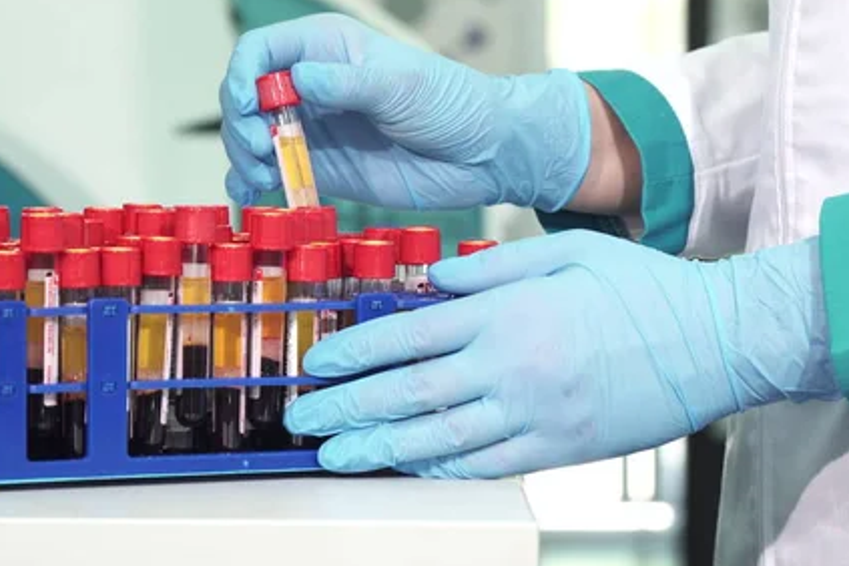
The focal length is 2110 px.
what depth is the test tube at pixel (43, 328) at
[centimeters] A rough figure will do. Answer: 86 centimeters
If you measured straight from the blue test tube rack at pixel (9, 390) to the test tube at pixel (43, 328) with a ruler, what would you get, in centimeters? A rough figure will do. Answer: 3 centimeters
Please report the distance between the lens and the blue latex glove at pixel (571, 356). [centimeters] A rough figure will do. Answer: 90 centimeters
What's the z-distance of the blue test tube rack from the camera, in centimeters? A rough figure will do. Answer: 85 centimeters
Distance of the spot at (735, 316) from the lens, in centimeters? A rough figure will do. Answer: 92 centimeters
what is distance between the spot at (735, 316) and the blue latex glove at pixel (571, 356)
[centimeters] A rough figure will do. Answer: 8 centimeters
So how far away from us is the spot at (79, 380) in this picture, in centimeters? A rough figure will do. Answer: 87 centimeters
